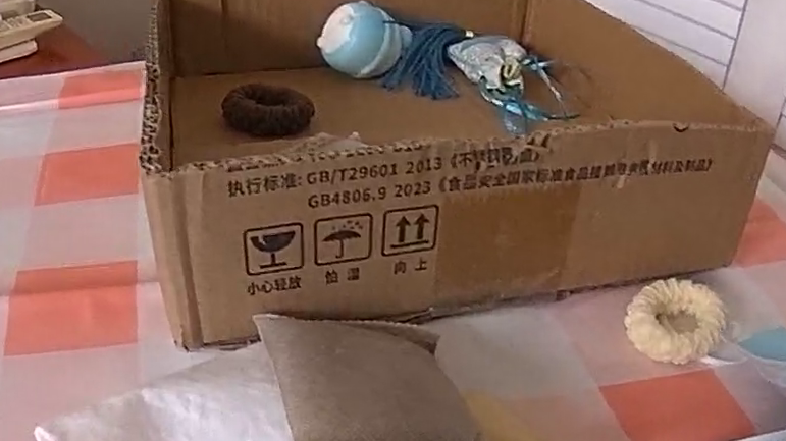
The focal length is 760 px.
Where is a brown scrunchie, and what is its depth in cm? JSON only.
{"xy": [268, 107], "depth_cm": 36.1}
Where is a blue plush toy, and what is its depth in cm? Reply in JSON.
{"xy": [358, 39], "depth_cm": 40.9}
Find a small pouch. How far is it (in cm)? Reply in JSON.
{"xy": [489, 63], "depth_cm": 41.8}
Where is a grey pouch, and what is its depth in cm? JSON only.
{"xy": [368, 395], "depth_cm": 21.6}
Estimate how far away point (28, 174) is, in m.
0.36
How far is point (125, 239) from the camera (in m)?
0.32
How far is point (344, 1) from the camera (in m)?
0.43
